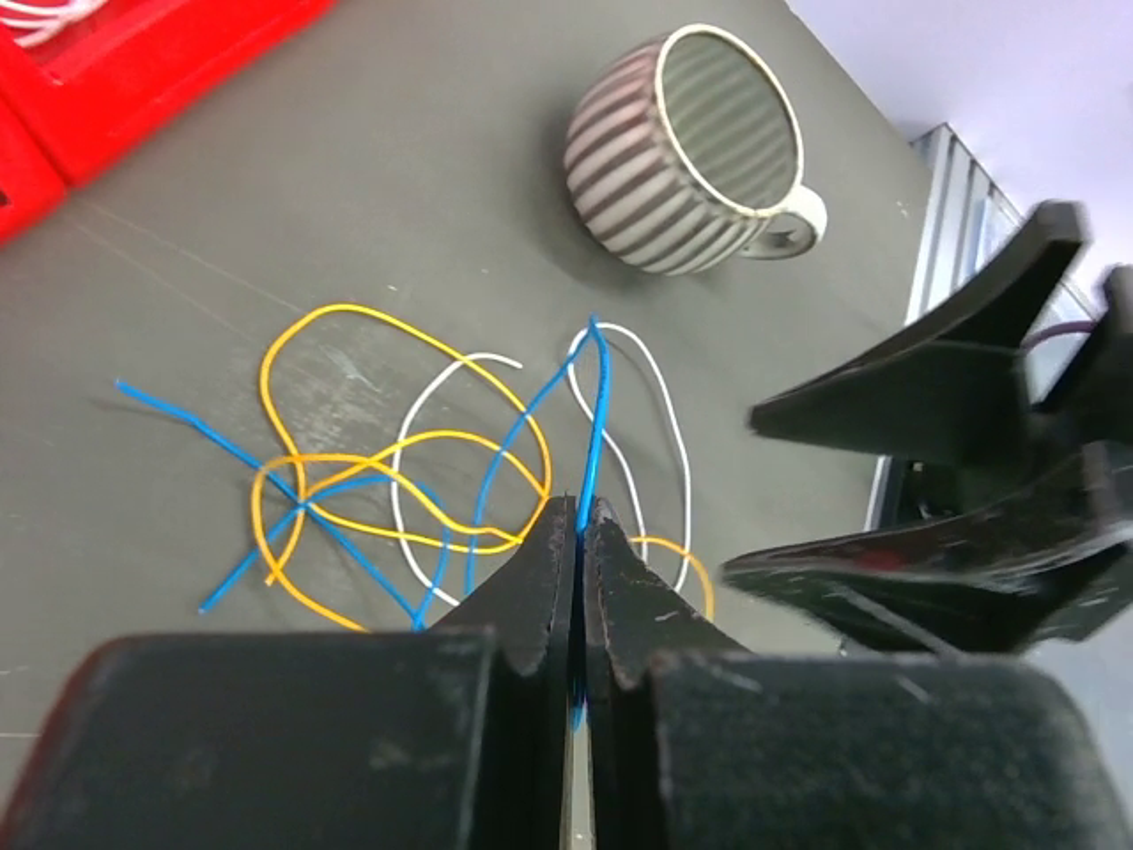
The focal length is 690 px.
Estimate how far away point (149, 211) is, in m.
0.233
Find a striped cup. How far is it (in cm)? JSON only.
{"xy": [726, 149], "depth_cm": 32.7}
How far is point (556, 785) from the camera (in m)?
0.062
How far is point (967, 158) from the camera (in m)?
0.576
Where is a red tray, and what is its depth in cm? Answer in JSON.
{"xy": [119, 71], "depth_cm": 19.4}
